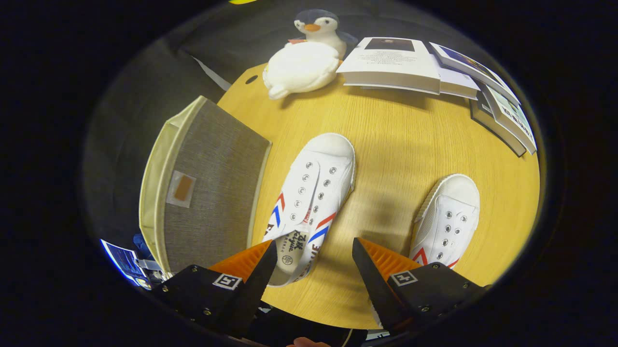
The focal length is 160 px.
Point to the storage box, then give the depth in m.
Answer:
(203,193), 0.168 m

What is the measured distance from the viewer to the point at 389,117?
0.224 m

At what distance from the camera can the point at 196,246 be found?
14.9cm

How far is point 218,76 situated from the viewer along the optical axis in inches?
26.40

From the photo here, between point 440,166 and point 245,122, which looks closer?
point 440,166

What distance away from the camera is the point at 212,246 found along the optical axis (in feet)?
0.577

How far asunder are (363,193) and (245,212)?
0.193 m

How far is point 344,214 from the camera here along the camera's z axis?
212 mm

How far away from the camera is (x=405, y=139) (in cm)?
20.6

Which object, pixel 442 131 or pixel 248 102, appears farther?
pixel 248 102

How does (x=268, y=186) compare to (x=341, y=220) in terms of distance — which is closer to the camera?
(x=341, y=220)

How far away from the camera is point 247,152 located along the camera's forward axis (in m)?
0.242

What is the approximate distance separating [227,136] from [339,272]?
27.7cm

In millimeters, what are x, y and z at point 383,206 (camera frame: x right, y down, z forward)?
(94, 42, 196)

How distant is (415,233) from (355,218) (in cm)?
8.6

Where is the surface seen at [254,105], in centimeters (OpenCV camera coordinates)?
(-15.9, -23.2, 36.6)

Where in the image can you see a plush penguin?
(306,58)

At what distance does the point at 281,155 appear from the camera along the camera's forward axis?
0.914 ft

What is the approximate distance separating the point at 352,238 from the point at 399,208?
7.9 centimetres

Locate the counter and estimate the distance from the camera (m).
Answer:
(400, 144), 0.207 m
